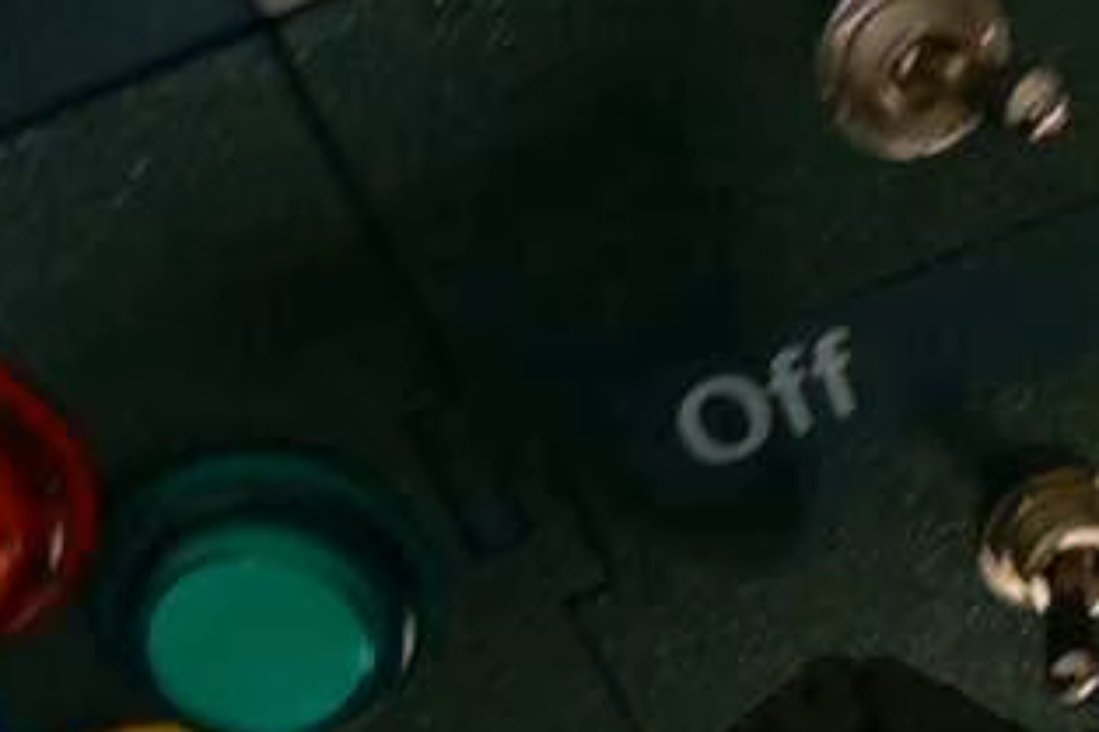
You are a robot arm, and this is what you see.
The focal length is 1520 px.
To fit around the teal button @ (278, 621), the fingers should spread 23 millimetres.
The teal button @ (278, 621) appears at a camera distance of 143 millimetres.
